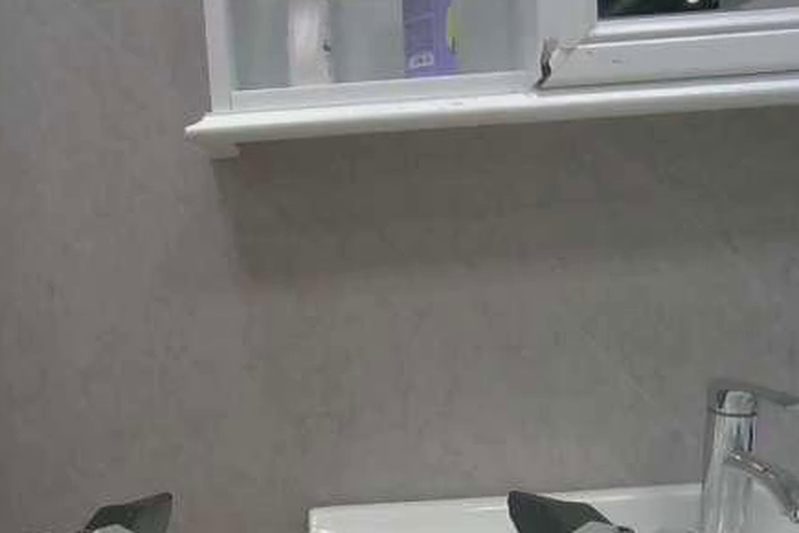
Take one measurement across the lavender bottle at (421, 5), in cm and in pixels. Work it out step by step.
True size ≈ 4.2 cm
Edges: (403, 6), (452, 4)
Apparent size = √((452 - 403)² + (6 - 4)²) = 49 px
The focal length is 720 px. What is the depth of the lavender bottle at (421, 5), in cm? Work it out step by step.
Depth = focal length × true size / apparent size = 720 × 4.2 / 49 = 61.7 cm
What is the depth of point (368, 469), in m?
0.743
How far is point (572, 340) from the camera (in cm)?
72.0
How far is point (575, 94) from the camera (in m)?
0.582
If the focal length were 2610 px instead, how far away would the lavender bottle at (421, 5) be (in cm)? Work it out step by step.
Depth = focal length × true size / apparent size = 2610 × 4.2 / 49 = 223.7 cm
